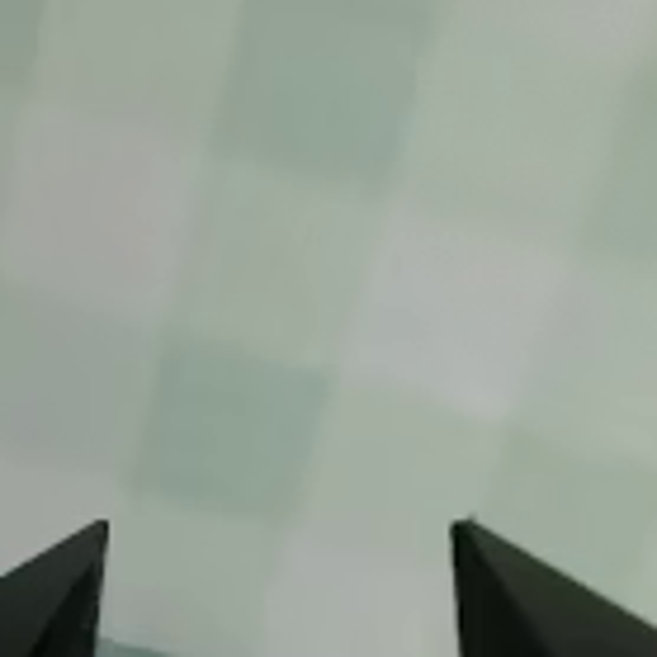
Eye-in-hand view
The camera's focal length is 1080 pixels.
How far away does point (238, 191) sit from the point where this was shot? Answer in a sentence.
Point (238, 191) sits 0.238 m from the camera.
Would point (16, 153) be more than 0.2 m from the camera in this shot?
yep
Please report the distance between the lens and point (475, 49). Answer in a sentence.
The camera's distance to point (475, 49) comes out to 0.228 m.
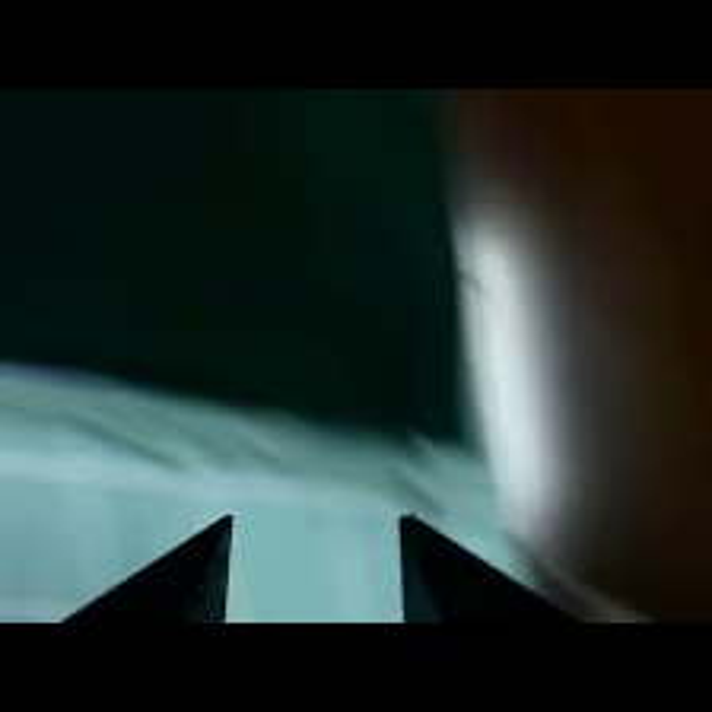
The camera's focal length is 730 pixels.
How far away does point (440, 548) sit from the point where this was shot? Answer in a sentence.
Point (440, 548) sits 0.168 m from the camera.
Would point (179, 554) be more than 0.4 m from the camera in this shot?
nope
